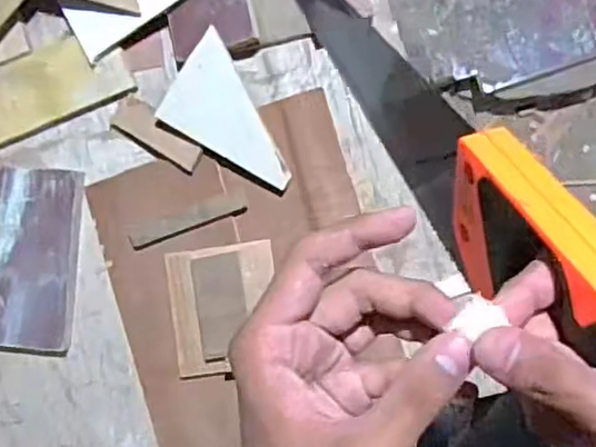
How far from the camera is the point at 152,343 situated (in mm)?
747

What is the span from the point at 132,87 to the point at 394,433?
0.593 meters

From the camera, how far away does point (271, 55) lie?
743 mm

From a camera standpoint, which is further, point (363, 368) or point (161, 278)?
point (161, 278)

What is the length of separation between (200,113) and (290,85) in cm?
10.1

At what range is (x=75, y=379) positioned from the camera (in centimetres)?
76.2

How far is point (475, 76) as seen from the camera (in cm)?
129.9

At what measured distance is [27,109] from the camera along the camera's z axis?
2.511 feet

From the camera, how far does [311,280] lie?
0.936ft

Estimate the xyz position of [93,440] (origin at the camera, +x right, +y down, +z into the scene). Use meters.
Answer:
(-0.223, 0.236, 0.760)

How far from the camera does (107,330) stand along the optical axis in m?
0.755

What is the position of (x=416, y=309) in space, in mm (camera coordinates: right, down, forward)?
(48, 35, 284)

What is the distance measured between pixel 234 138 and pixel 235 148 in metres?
0.011

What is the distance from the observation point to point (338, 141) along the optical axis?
2.372 ft

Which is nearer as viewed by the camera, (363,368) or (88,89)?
(363,368)

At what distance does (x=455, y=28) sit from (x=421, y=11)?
0.072 m

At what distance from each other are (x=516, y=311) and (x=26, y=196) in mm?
620

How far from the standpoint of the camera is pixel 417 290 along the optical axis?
0.931ft

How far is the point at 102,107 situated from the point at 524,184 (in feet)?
1.879

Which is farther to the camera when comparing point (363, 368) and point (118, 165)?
point (118, 165)

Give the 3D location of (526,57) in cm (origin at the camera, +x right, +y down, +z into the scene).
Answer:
(42.2, -30.8, 126.8)
